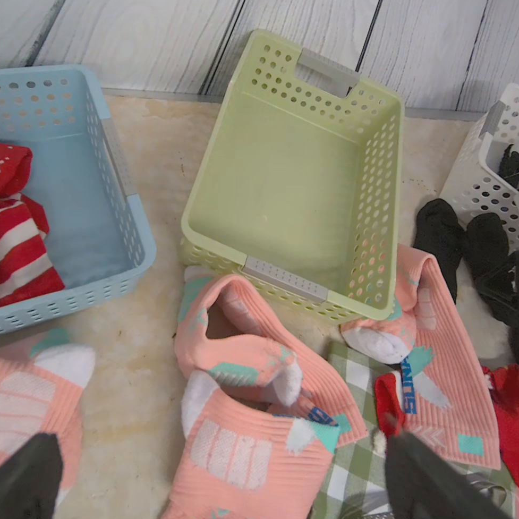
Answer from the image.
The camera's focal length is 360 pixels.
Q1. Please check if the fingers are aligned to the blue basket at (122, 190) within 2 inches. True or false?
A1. False.

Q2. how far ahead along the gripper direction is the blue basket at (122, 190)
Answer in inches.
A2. 9.3 inches.

